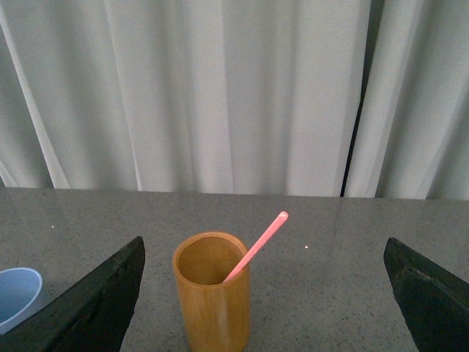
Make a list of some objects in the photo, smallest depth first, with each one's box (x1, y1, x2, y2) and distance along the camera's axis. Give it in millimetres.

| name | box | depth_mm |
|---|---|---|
| pink straw | [223, 211, 289, 283] | 234 |
| orange cup | [172, 232, 250, 352] | 289 |
| light blue cup | [0, 268, 51, 334] | 338 |
| white curtain | [0, 0, 469, 199] | 541 |

